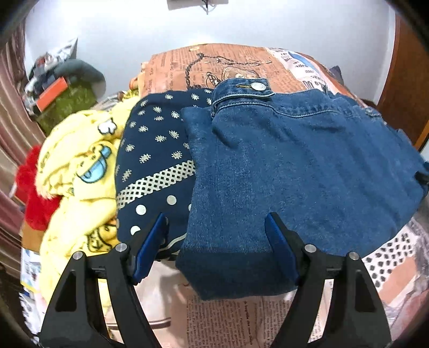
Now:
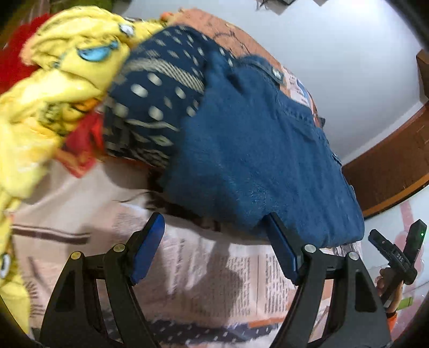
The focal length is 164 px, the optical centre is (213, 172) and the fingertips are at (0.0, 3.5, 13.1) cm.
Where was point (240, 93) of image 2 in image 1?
[229, 148]
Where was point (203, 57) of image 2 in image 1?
[180, 119]
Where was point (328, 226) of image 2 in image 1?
[391, 214]
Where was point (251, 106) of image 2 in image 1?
[249, 151]
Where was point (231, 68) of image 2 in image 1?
[211, 114]
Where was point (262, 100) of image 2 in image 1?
[258, 130]
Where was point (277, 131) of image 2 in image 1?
[292, 151]
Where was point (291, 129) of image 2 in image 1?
[309, 131]
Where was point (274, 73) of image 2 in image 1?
[256, 88]
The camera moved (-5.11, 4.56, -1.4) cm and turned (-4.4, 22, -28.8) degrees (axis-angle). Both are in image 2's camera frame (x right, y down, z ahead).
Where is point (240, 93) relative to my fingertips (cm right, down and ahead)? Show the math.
Match in image 1: (229, 148)
Lens distortion: small
Corrected for the turn = (229, 148) rotated by (4.4, -22, 28.8) degrees = (181, 130)
Shift in x = 181 - 240 = -59 px
Pixels from centre = 181 - 213 = -32 px
Depth = (focal length * move right - pixels from centre * move ahead) / shift = (164 * (-5.11) - (-32) * (-1.4)) / (-59) = (-838.04 - 44.8) / (-59) = -882.84 / (-59) = 15.0 cm
Right of the camera ≈ 2.6 cm
Down from the camera ≈ -8.0 cm
From the fingertips = (right, down, depth) - fingertips = (2.6, -8.0, 15.0) - (0.0, 3.5, 13.1) = (2.6, -11.5, 1.9) cm
Would the fingertips close on that exact spot? no
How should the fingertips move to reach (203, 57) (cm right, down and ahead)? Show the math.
Match in image 1: (180, 119)
Lens distortion: significant, but it mostly cancels in the depth
Corrected for the turn = (180, 119) rotated by (4.4, -22, 28.8) degrees = (147, 69)
Shift in x = 147 - 203 = -56 px
Pixels from centre = 147 - 213 = -66 px
Depth = (focal length * move right - pixels from centre * move ahead) / shift = (164 * (-5.11) - (-66) * (-1.4)) / (-56) = (-838.04 - 92.4) / (-56) = -930.44 / (-56) = 16.6 cm
Right of the camera ≈ -1.3 cm
Down from the camera ≈ -14.3 cm
From the fingertips = (right, down, depth) - fingertips = (-1.3, -14.3, 16.6) - (0.0, 3.5, 13.1) = (-1.3, -17.8, 3.5) cm
Would the fingertips close on that exact spot? no
